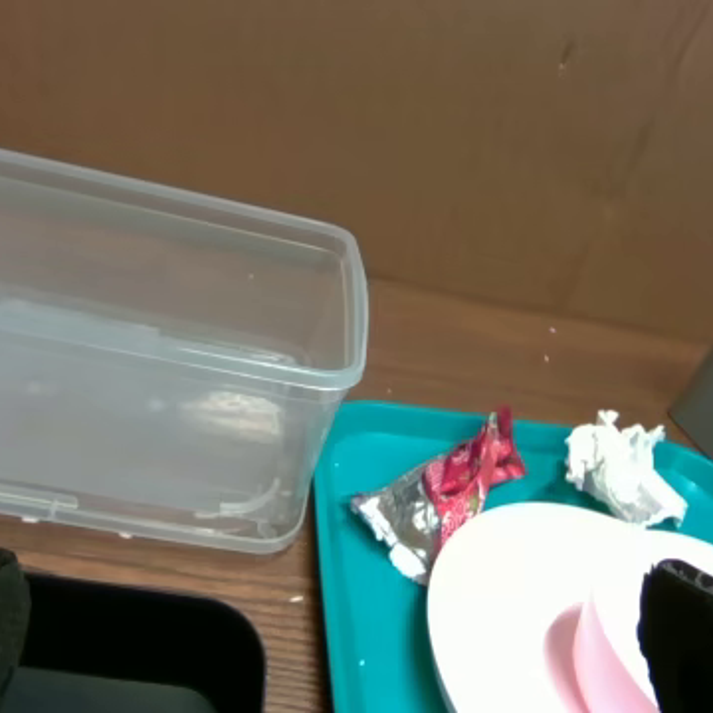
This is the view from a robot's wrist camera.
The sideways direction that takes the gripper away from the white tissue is left.
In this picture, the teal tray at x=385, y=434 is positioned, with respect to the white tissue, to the left.
